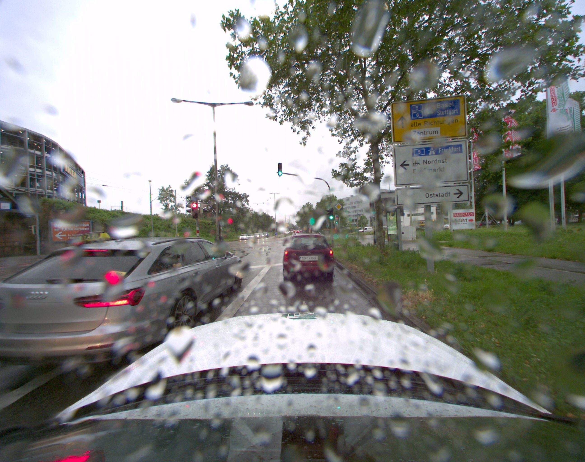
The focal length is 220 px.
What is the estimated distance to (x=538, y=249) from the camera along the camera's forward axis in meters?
9.58

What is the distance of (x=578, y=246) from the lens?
384 inches

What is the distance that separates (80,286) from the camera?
7.38 ft

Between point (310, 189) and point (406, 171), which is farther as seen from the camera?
point (310, 189)

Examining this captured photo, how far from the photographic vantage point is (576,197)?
7.69 metres

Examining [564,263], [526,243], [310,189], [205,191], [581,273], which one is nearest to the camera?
[581,273]

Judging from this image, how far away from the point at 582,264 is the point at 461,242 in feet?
22.5

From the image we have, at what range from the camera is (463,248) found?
1262cm

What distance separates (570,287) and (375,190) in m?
4.41

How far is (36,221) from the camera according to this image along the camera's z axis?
27.2 metres

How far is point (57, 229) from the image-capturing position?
2798 centimetres

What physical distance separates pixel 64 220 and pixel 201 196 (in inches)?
1164

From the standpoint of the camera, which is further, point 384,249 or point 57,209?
point 57,209

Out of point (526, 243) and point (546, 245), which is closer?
point (546, 245)

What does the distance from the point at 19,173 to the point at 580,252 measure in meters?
90.2

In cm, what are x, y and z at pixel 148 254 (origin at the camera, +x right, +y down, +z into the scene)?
(-192, 32, 284)

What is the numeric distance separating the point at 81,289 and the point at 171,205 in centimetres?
5009

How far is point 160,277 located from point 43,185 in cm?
8342

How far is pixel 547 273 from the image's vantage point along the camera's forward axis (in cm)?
618

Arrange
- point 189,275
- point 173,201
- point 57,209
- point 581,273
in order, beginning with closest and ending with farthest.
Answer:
point 189,275
point 581,273
point 57,209
point 173,201

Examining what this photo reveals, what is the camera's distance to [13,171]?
5121 cm

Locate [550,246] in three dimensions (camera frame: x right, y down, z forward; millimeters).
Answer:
(11117, 735, 9587)

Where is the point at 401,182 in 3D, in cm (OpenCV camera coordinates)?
(297, -132, 618)
